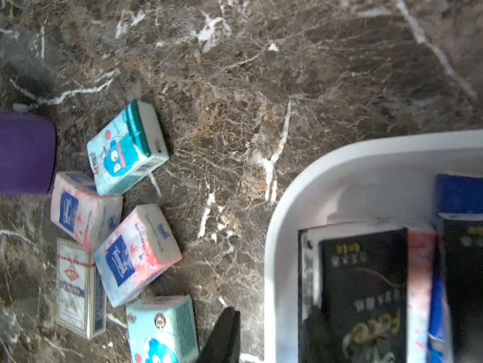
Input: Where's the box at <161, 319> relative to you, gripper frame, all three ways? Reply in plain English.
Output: 0.083 metres left, 0.093 metres down and 0.063 metres forward in the gripper frame.
